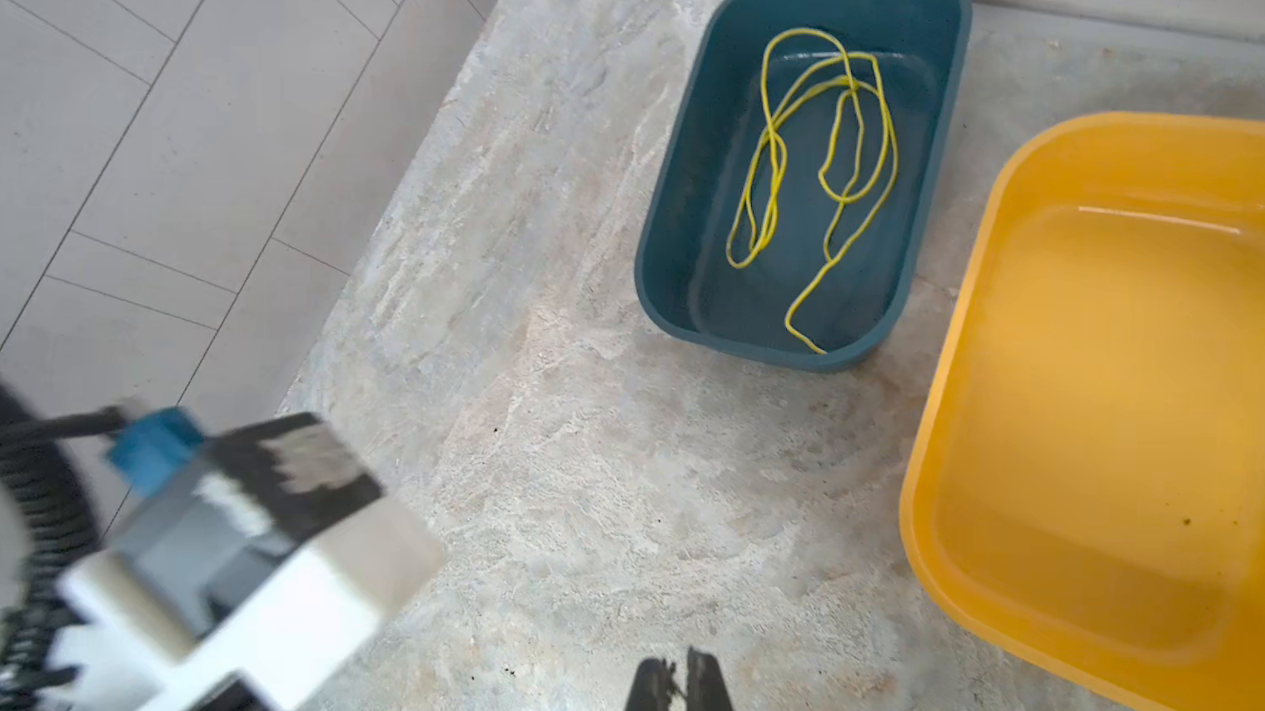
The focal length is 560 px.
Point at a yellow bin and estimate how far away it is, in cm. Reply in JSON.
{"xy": [1123, 395], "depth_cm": 29.8}
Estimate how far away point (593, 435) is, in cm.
41.4
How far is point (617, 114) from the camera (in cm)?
48.0
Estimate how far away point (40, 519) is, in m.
0.104
